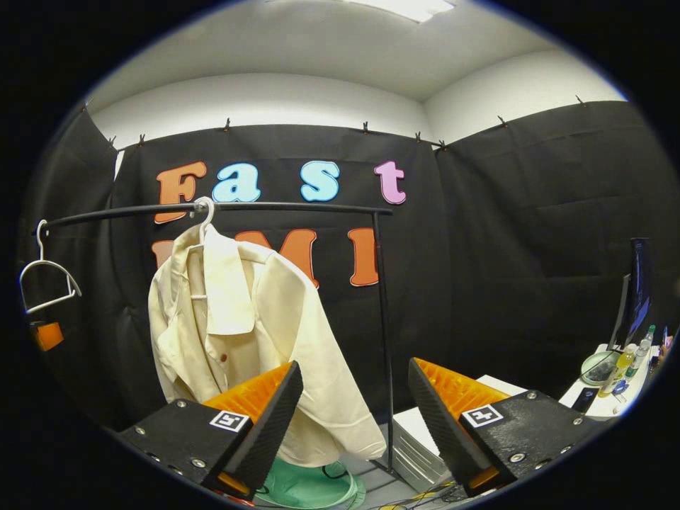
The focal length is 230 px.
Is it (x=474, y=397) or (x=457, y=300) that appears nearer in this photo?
(x=474, y=397)

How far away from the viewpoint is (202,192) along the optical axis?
93.2cm

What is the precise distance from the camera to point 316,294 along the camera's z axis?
0.309 meters

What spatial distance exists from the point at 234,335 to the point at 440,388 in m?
0.305

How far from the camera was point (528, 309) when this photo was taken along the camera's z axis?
0.818 metres

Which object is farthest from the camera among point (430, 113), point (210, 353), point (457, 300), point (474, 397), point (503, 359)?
point (430, 113)

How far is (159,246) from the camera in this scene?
0.848m

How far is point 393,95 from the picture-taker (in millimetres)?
1821

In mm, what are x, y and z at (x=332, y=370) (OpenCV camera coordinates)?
(-12, 179, 272)

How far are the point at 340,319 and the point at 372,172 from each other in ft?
2.992

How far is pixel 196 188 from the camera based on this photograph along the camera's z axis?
92.2cm

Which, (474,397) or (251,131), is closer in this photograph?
(474,397)

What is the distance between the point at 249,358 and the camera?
0.308 m

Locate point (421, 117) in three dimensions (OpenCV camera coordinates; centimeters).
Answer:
(86.9, -172.3, 192.0)

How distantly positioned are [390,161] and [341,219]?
534 mm

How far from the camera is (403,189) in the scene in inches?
48.83

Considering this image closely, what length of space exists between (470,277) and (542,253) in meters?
0.493

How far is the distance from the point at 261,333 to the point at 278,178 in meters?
0.955

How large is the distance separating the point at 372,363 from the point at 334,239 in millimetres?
797

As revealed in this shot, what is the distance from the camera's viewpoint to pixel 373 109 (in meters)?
1.685

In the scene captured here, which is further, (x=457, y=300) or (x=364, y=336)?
(x=457, y=300)

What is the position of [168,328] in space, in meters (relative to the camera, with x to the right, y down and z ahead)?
(-0.321, 0.150, 0.307)

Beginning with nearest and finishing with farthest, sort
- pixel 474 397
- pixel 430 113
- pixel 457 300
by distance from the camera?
pixel 474 397, pixel 457 300, pixel 430 113
